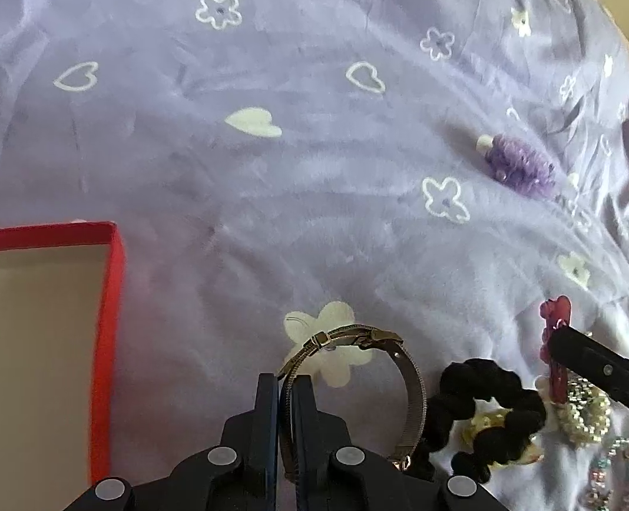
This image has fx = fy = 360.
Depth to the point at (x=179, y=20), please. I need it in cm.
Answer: 25.9 cm.
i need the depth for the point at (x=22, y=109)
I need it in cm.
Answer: 18.7 cm.
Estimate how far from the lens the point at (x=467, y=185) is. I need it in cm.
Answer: 26.8 cm.
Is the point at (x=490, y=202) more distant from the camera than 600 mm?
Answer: No.
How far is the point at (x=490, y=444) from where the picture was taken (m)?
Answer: 0.129 m.
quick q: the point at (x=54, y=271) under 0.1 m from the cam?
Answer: No.
